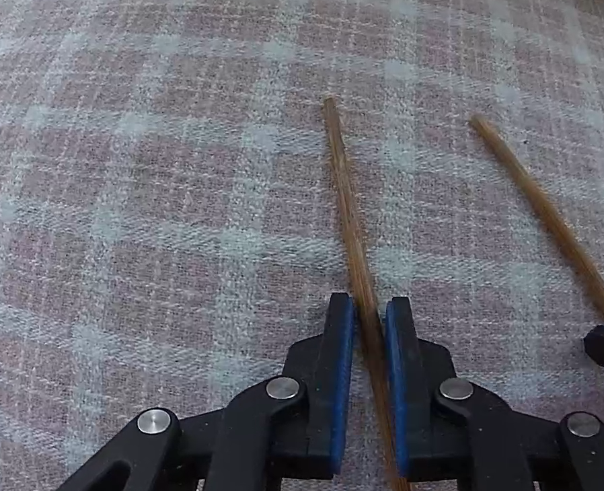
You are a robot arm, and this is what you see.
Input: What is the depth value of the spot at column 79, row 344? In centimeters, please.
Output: 12 cm
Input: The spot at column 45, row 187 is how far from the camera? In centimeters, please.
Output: 13 cm
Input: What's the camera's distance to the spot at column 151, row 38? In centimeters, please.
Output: 15 cm
